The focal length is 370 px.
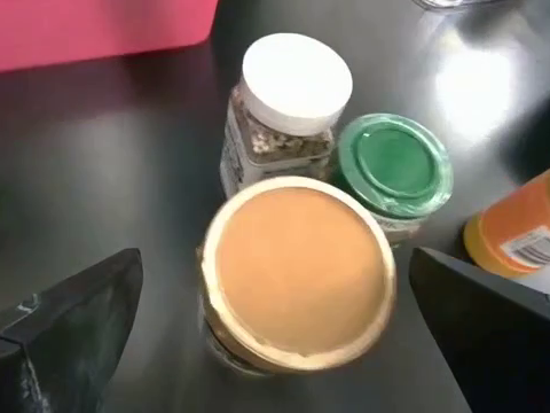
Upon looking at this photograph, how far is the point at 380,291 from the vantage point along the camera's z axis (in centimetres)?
11.2

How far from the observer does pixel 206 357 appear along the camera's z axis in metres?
0.20

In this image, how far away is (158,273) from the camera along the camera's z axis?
21.0 centimetres

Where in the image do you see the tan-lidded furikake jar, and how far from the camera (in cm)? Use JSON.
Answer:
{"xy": [297, 275], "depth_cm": 11.1}

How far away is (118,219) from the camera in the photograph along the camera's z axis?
219 millimetres

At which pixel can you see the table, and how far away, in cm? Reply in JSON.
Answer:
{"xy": [93, 207], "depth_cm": 22.0}

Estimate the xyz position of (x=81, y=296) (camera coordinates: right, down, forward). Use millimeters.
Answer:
(-38, 18, 71)

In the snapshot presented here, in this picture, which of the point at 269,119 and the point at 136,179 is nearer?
the point at 269,119

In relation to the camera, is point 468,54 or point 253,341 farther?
point 468,54

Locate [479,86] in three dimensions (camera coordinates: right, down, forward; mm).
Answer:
(179, -105, 336)

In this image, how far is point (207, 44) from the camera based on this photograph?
0.30 m

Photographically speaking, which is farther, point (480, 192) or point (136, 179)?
point (480, 192)

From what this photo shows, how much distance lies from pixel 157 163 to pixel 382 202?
16.1 centimetres

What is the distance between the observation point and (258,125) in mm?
157

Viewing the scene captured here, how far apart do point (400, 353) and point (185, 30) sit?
26.1 centimetres

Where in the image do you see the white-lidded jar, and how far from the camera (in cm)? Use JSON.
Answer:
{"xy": [287, 109], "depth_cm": 14.2}

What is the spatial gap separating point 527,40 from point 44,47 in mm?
434

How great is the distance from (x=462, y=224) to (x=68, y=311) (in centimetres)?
26.1

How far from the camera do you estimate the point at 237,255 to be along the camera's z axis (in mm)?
109

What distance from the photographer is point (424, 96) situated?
317mm
